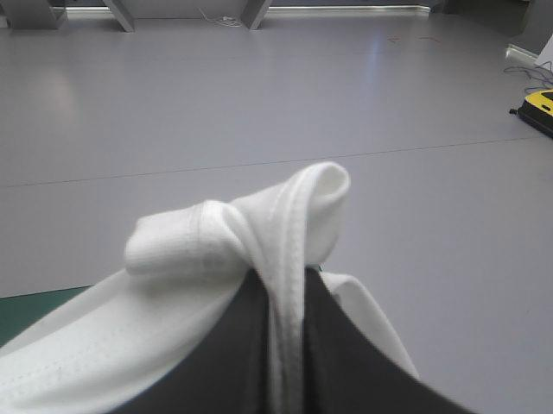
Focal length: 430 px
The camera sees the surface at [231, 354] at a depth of 7.7 cm.
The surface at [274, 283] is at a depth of 10.7 cm.
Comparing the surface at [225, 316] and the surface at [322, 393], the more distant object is the surface at [225, 316].
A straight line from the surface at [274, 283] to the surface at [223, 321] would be 2.1 cm long.
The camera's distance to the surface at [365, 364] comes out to 7.3 cm.
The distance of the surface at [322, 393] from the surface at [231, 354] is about 2.0 cm.
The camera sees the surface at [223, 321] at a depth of 9.0 cm.
